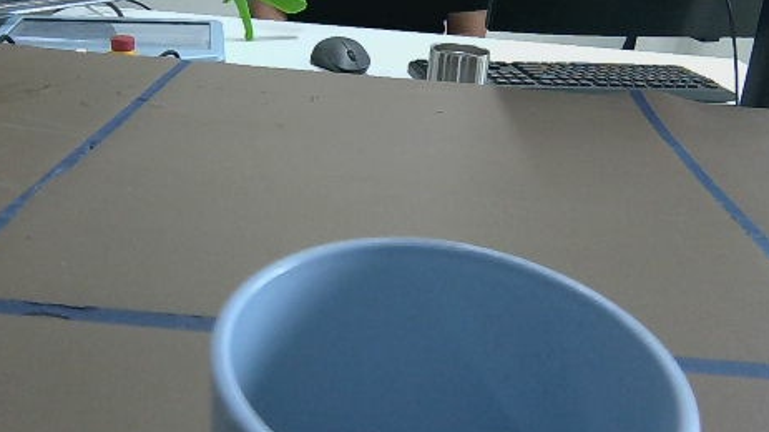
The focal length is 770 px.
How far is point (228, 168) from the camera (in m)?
0.46
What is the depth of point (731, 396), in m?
0.29
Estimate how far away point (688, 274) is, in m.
0.39
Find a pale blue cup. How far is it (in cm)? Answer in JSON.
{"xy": [426, 397], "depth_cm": 16.4}
